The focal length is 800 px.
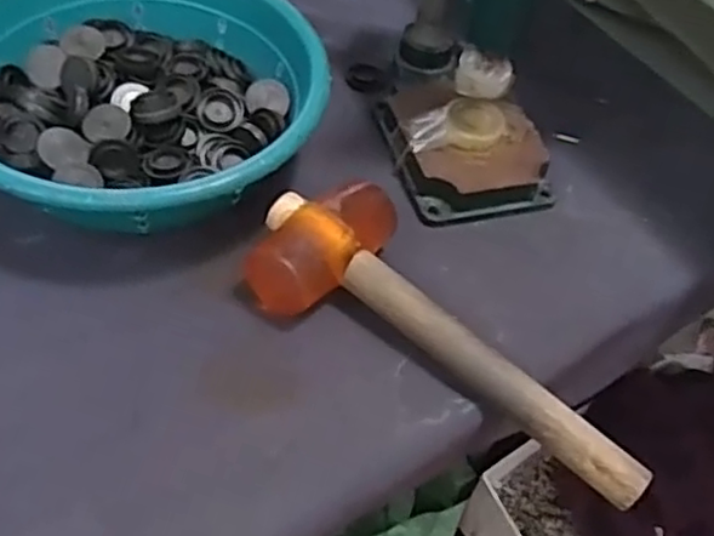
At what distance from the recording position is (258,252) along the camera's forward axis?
53.6 centimetres

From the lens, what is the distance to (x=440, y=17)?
683mm

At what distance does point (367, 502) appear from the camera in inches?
19.64

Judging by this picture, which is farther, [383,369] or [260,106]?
[260,106]

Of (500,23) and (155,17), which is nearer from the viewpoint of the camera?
(500,23)

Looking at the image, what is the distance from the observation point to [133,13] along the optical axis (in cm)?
67.0

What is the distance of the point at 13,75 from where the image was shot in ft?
2.05

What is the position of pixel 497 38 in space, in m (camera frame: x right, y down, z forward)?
(0.100, -0.163, 0.571)

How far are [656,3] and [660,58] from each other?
0.06m

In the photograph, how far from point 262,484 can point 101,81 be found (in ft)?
1.07

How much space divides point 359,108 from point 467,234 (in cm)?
16.5

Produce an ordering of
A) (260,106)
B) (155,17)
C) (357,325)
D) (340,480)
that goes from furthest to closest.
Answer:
(155,17), (260,106), (357,325), (340,480)

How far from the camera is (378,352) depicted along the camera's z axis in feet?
1.77

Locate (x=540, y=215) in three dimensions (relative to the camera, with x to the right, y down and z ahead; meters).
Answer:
(0.147, -0.042, 0.641)

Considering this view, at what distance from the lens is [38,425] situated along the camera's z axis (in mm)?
490

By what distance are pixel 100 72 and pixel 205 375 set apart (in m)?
0.25

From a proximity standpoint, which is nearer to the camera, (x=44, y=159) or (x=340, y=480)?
(x=340, y=480)

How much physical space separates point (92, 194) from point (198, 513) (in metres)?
0.20

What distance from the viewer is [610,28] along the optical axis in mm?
811

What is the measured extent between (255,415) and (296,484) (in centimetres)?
5.3

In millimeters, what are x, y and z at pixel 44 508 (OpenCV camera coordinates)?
(-178, 137, 461)

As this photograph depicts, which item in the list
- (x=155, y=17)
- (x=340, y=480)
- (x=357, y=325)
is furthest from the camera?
(x=155, y=17)

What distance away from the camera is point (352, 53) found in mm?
742
